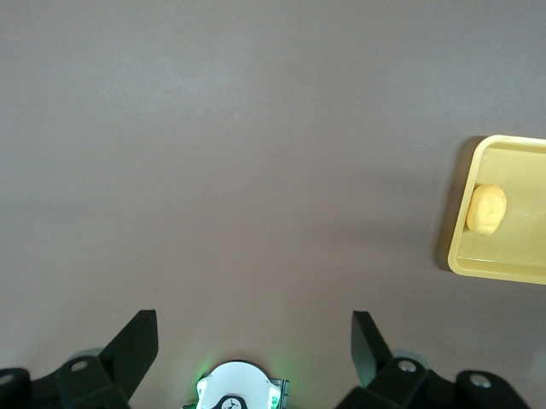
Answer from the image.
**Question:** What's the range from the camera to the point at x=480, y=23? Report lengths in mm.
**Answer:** Approximately 539mm.

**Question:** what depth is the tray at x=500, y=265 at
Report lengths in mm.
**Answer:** About 617mm.

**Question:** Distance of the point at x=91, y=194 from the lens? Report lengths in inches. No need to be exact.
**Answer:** The point at x=91, y=194 sits about 25in away.

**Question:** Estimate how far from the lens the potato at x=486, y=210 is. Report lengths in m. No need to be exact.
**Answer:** 0.59m or so.

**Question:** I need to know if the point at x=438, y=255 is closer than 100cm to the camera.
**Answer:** yes

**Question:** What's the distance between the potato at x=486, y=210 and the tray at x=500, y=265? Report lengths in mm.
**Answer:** Approximately 118mm.

